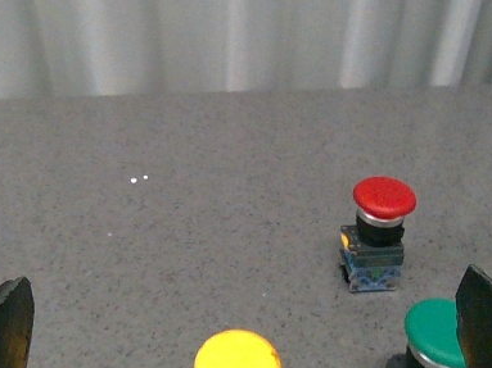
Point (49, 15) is 98 millimetres above the table.
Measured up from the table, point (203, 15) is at 93 millimetres.
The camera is 267 millimetres above the table.
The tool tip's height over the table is 192 millimetres.
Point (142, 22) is 87 millimetres above the table.
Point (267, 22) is 82 millimetres above the table.
